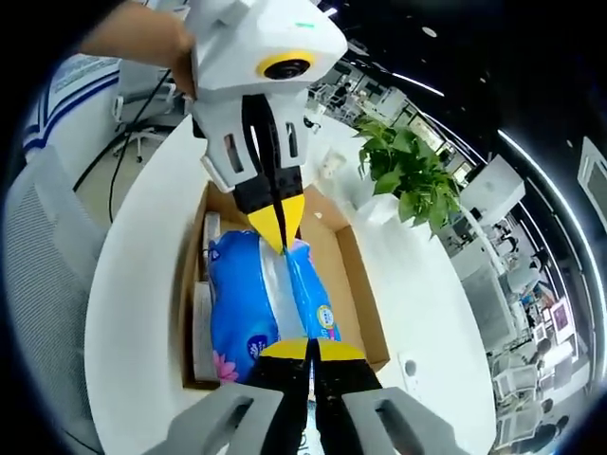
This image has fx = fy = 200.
What's the depth of the box seen at (356, 284) in this frame? Answer in centimeters. Roughly is fine. Answer in a sentence. The estimated depth of the box seen at (356, 284) from the camera is 38 centimeters.
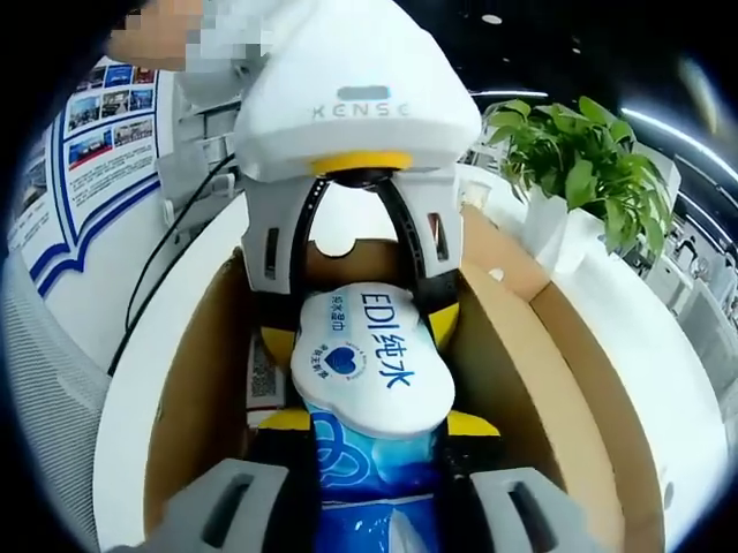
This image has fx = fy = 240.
What's the depth of the white pot seen at (548, 218) in this frame? Answer in centimeters. Roughly is fine. Answer in a sentence. The estimated depth of the white pot seen at (548, 218) from the camera is 32 centimeters.
